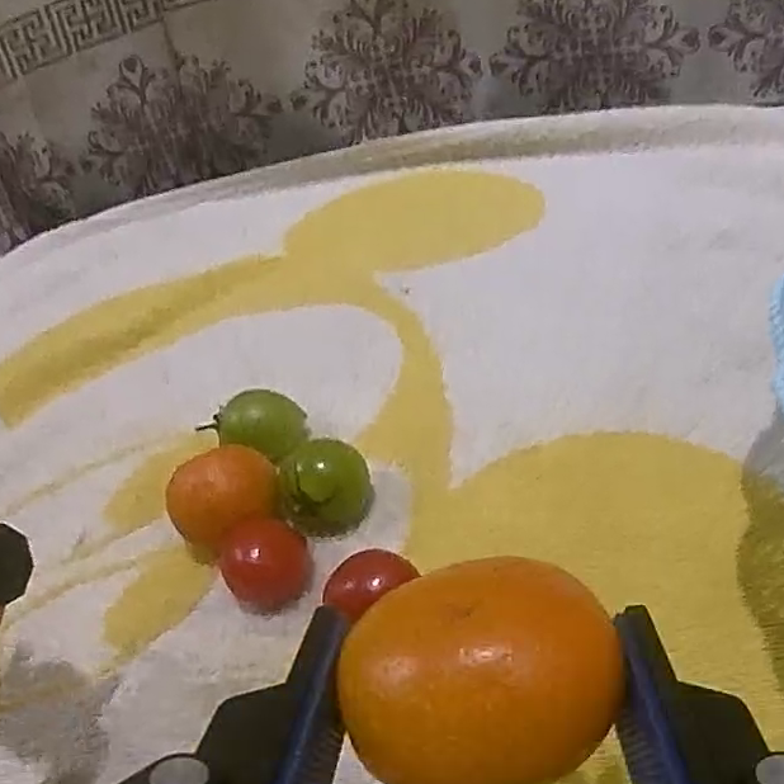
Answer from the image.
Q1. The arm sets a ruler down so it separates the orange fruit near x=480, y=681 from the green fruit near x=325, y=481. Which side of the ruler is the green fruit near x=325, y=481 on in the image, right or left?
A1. left

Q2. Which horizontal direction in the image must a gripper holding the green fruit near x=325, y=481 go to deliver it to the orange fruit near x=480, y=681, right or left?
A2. right

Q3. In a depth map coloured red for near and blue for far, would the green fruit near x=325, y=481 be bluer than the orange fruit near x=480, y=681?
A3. yes

